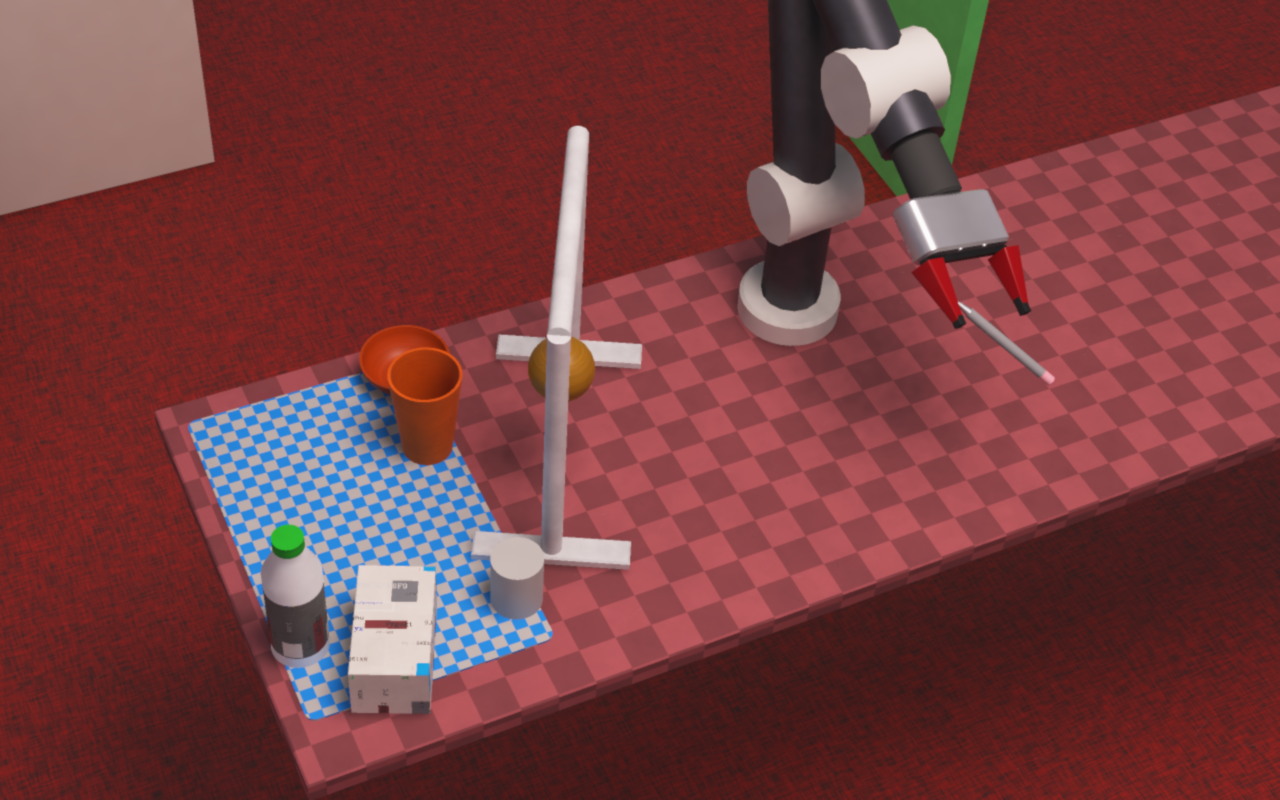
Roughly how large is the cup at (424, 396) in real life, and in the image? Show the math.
Physical size ~ 12.3 cm
Endpoints: (424, 348), (424, 464)
Apparent size = 464 - 348 = 116 px
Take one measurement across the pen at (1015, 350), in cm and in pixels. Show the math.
Physical size ~ 11.9 cm
Endpoints: (959, 304), (1052, 382)
Apparent size = sqrt((1052 - 959)**2 + (382 - 304)**2) = 121 px
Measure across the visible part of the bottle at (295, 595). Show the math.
Physical size ~ 5.5 cm
Endpoints: (264, 599), (324, 592)
Apparent size = sqrt((324 - 264)**2 + (599 - 592)**2) = 60 px
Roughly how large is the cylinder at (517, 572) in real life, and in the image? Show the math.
Physical size ~ 8.2 cm
Endpoints: (517, 537), (517, 619)
Apparent size = 619 - 537 = 82 px
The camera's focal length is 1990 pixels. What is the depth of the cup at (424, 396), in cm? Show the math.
Distance from the camera = focal length * physical size / apparent size = 1990 * 12.3 / 116 = 211.0 cm
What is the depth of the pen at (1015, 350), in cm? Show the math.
Distance from the camera = focal length * physical size / apparent size = 1990 * 11.9 / 121 = 195.7 cm
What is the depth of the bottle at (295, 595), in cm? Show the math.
Distance from the camera = focal length * physical size / apparent size = 1990 * 5.5 / 60 = 182.4 cm
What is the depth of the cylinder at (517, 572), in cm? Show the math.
Distance from the camera = focal length * physical size / apparent size = 1990 * 8.2 / 82 = 199.0 cm
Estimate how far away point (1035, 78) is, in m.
3.874
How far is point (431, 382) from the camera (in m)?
2.079
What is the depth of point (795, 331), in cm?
221.9
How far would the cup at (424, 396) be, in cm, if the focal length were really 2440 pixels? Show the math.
Distance from the camera = focal length * physical size / apparent size = 2440 * 12.3 / 116 = 258.7 cm
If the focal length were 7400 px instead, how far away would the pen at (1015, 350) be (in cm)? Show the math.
Distance from the camera = focal length * physical size / apparent size = 7400 * 11.9 / 121 = 727.8 cm
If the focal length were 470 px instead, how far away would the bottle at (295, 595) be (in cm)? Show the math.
Distance from the camera = focal length * physical size / apparent size = 470 * 5.5 / 60 = 43.1 cm
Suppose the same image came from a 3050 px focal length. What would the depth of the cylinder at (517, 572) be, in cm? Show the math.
Distance from the camera = focal length * physical size / apparent size = 3050 * 8.2 / 82 = 305.0 cm
